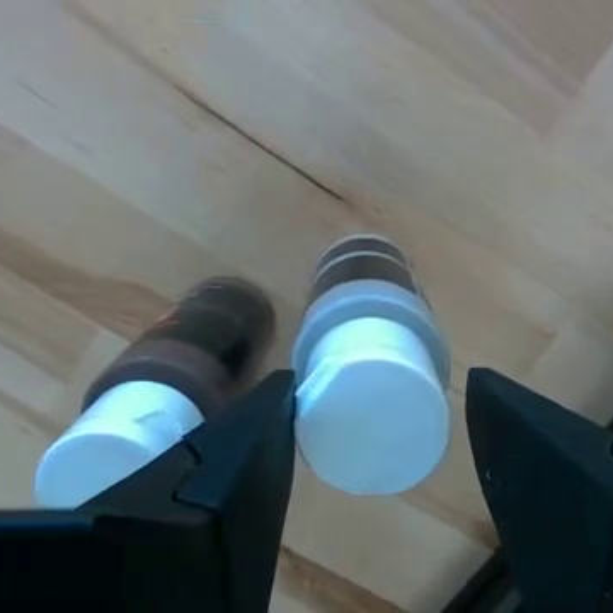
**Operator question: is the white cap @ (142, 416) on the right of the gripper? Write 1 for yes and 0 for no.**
0

